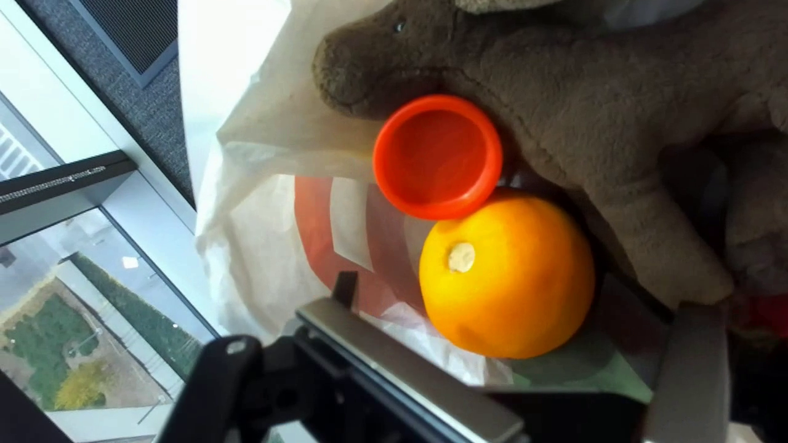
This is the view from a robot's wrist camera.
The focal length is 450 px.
Find the brown plush animal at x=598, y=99 in the camera frame (x right, y down, z forward) and report its coordinates in cm.
Answer: (6.8, -4.2, 15.2)
Write the position of the orange-red cup relative to the camera as x, y, z, in cm, using the axes x right, y down, z forward.
Answer: (1.7, -2.7, 17.9)
